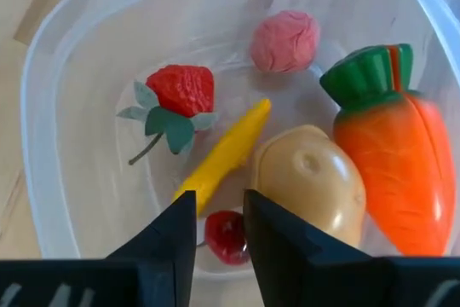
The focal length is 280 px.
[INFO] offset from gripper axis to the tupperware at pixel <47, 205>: Left: 8.3 cm; down: 1.4 cm.
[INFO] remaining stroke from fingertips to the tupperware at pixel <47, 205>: 2.1 cm.
